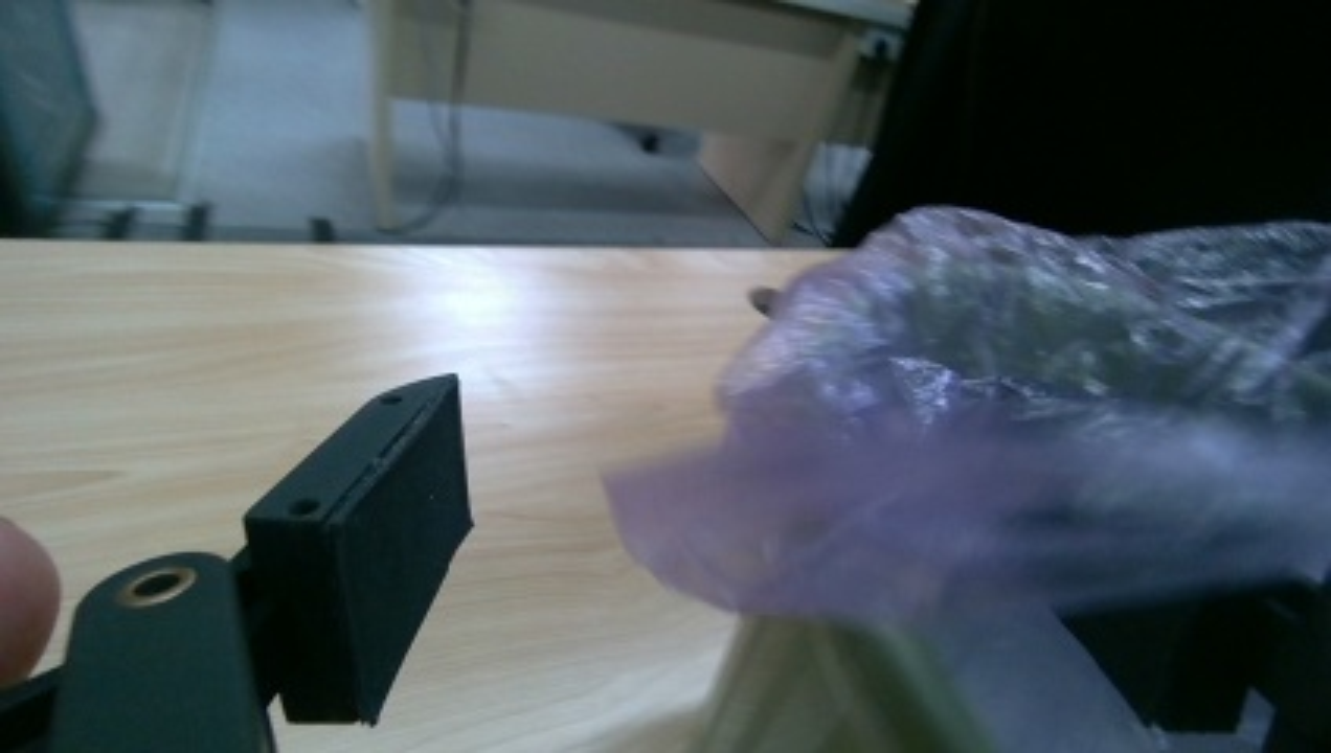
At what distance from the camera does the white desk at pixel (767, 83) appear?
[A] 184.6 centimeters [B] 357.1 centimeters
[A] 184.6 centimeters
